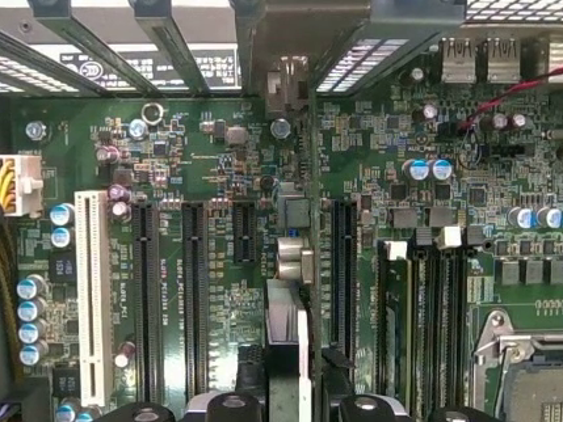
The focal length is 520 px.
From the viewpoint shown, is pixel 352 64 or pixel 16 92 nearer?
pixel 352 64

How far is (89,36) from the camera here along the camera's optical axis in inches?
4.72

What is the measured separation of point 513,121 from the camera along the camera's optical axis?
8.23 inches

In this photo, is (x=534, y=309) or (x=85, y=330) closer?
(x=85, y=330)

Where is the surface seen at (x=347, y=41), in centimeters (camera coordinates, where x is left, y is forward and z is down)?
(-1.6, 12.2, -4.0)

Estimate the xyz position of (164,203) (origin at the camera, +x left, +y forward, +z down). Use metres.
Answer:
(0.048, 0.213, -0.003)

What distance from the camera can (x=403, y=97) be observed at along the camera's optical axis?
0.708ft

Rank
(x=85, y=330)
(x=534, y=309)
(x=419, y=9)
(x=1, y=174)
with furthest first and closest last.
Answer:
(x=534, y=309) > (x=85, y=330) > (x=1, y=174) > (x=419, y=9)

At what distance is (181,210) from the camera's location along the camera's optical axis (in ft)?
0.70

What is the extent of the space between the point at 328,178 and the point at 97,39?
11.6 cm

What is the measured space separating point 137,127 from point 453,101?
13.1 centimetres

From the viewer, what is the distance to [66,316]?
0.21 meters

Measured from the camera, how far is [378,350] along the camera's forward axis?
222 millimetres

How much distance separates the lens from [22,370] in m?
0.21

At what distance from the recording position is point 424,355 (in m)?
0.22

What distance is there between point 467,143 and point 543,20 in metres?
0.06

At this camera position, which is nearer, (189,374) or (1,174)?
(1,174)

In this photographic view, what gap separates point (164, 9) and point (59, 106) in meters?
0.12

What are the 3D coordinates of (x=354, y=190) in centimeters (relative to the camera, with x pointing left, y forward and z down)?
(-3.1, 21.8, -0.9)

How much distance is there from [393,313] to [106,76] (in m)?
0.15

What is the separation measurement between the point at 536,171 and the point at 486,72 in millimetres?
50

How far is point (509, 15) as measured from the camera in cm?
17.0

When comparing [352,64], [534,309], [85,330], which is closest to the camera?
[352,64]
